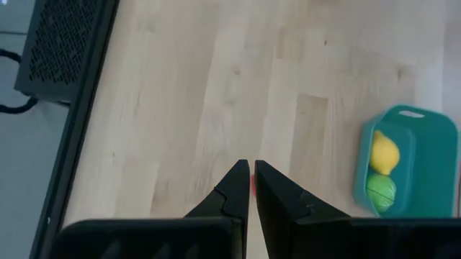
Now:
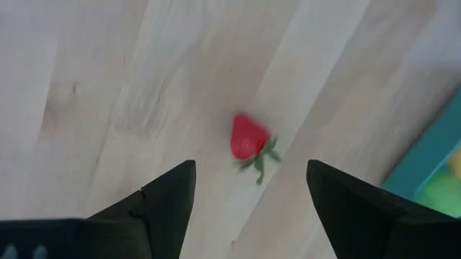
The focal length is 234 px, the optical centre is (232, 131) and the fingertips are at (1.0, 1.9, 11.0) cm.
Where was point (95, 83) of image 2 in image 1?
[177, 178]
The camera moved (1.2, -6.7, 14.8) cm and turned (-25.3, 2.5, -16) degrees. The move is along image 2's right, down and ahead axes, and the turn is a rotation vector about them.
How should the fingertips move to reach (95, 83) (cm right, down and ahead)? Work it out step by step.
In image 1: (177, 178)
Lens distortion: small
Corrected for the turn = (177, 178) rotated by (25.3, -2.5, 16) degrees = (168, 55)
Parallax in x = 168 - 95 = 73 px
Pixels from centre = 168 - 232 = -64 px
Depth = (focal length * move right - pixels from centre * move ahead) / parallax = (234 * 1.2 - (-64) * 14.8) / 73 = (280.8 - (-947.2)) / 73 = 1228 / 73 = 16.8 cm
Right of the camera = (x - centre x) * depth / focal length = (95 - 232) * 16.8 / 234 = -9.8 cm
Down from the camera = (y - centre y) * depth / focal length = (83 - 131) * 16.8 / 234 = -3.4 cm
From the fingertips = (right, down, depth) - fingertips = (-9.8, -3.4, 16.8) - (1.0, 1.9, 11.0) = (-10.8, -5.3, 5.8) cm
Would closing now pinch that exact spot? no
